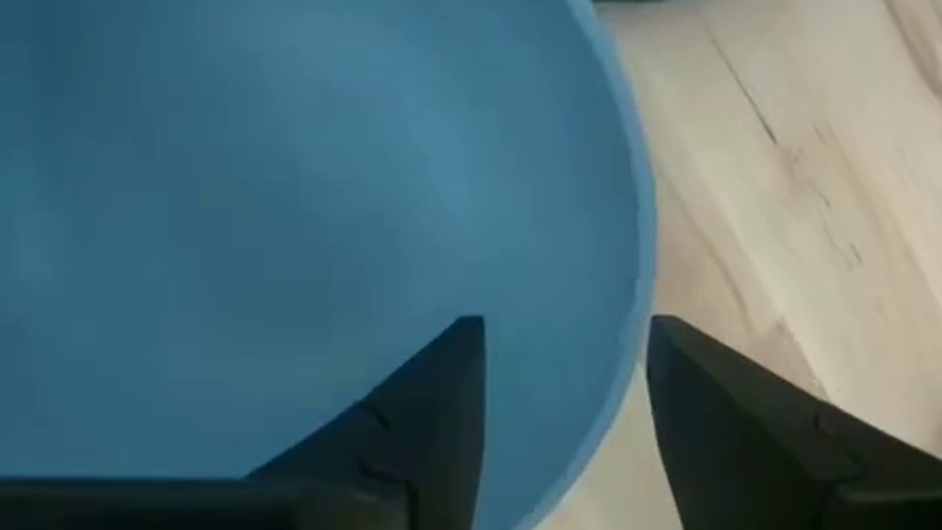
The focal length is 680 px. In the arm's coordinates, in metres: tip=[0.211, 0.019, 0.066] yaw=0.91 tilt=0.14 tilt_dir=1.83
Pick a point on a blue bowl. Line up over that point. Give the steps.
Blue bowl: pixel (237, 128)
Where the gripper would land: (519, 225)
Gap right in the picture ~ -0.066 m
Gap up in the picture ~ 0.028 m
Picture right, in the arm's axes = (cos(yaw), sin(yaw)) = (cos(0.91), sin(0.91)) = (0.614, 0.790)
Picture up, in the arm's axes = (-sin(yaw), cos(yaw)) = (-0.790, 0.614)
Move = gap right * picture right + gap up * picture up = -0.066 * (0.614, 0.790) + 0.028 * (-0.790, 0.614) = (-0.063, -0.035) m
New position = tip + move = (0.211, 0.019) + (-0.063, -0.035) = (0.148, -0.016) m
Distance to move = sqrt((-0.063)**2 + (-0.035)**2) = 0.072 m
Lined up already (within 0.02 m)? 0.072 >= 0.02, so no
